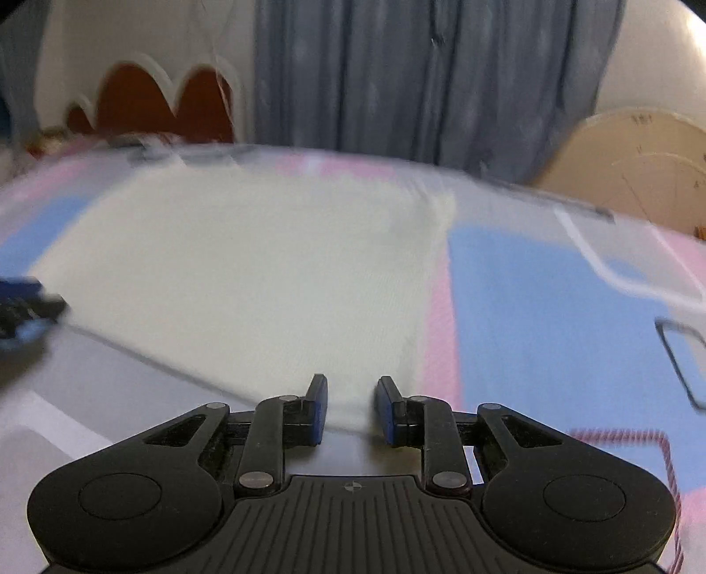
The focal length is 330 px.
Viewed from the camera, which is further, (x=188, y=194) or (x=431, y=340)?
(x=188, y=194)

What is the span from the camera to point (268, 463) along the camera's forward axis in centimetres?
6.4

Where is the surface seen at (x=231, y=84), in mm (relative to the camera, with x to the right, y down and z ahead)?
(-496, -918, 1058)

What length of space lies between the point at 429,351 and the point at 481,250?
0.429ft

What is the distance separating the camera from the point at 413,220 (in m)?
0.274

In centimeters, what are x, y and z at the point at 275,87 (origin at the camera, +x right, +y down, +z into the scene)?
(-29.5, -84.1, 102.3)

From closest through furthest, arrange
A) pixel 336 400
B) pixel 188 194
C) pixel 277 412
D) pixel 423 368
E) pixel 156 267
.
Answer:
pixel 277 412 → pixel 336 400 → pixel 423 368 → pixel 156 267 → pixel 188 194

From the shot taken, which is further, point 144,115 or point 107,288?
point 144,115

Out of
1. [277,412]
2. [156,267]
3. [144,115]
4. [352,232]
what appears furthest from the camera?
[144,115]

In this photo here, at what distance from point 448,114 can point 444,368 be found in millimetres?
1121

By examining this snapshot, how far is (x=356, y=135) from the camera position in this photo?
1111mm

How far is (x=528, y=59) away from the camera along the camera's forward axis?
0.768 meters

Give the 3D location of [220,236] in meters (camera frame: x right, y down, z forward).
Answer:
(-0.099, -0.054, 0.229)

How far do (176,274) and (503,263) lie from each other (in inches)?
9.85

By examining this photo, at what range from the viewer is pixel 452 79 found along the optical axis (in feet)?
2.960

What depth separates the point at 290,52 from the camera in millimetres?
905

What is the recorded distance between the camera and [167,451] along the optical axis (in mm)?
59

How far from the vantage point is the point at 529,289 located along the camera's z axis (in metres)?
0.230

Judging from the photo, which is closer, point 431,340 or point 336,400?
point 336,400

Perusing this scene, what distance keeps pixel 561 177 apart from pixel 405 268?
4.081 ft

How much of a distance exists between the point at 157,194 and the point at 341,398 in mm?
289

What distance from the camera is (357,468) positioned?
11.9 centimetres

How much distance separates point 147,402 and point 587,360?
27.0 cm
